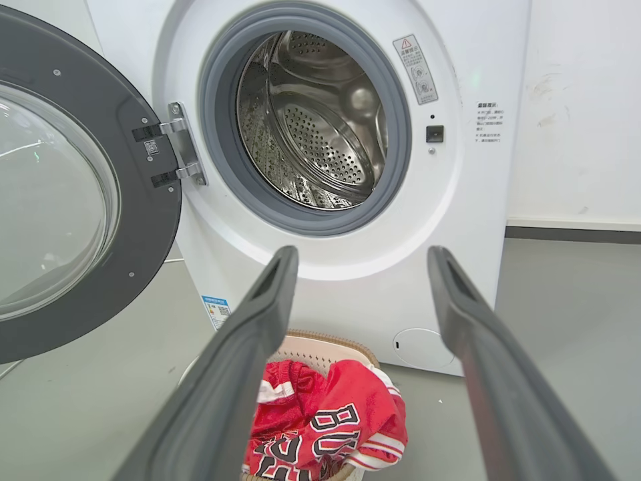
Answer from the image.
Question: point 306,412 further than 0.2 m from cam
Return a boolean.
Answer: true

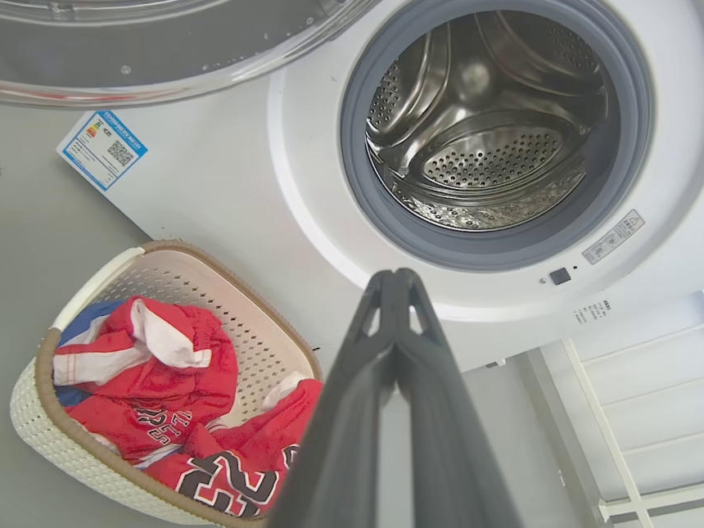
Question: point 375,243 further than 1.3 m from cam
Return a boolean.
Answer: false

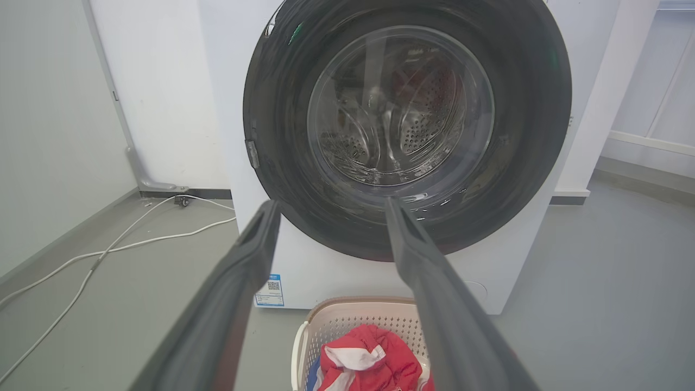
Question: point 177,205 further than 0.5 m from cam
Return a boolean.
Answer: true

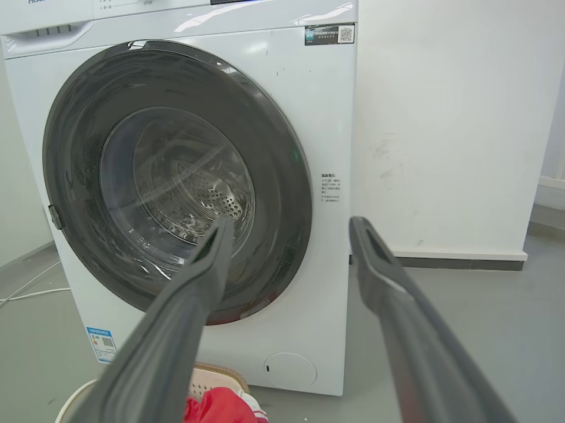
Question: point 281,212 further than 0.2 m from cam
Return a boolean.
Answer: true

